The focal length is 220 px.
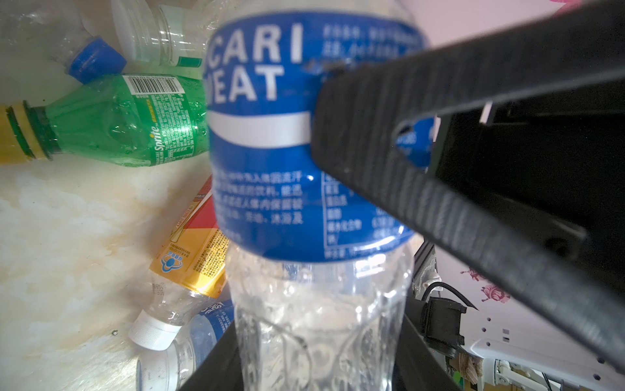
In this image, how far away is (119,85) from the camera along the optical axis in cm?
13.6

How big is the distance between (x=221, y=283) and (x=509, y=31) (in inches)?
8.11

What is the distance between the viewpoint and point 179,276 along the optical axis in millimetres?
157

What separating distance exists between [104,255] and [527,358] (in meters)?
0.52

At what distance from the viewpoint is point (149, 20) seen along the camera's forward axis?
0.515 ft

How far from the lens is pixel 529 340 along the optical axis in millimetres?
319

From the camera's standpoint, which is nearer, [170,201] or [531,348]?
[170,201]

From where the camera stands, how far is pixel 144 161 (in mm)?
152

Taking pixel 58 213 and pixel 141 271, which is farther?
pixel 141 271

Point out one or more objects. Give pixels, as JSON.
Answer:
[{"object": "clear plastic bottle", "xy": [304, 169]}]

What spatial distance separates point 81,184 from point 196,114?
0.10m

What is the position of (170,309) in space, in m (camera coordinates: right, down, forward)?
(-0.107, 0.084, 0.160)

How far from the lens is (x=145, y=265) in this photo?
0.18 m

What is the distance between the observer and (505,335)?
0.34m

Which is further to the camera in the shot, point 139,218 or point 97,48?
point 139,218

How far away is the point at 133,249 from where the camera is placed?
17.8cm

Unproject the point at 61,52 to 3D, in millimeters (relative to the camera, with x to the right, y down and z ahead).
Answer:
(-165, -81, 141)

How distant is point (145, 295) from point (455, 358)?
0.47 meters
